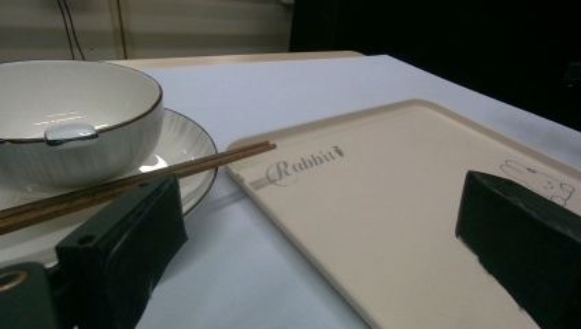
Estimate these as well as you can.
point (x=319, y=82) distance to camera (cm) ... 49.5
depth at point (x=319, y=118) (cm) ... 38.4
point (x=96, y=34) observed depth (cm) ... 122.9
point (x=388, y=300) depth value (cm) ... 18.4
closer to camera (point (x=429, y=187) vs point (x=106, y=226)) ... point (x=106, y=226)
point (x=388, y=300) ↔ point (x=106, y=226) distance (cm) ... 17.3
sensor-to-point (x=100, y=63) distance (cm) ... 22.3
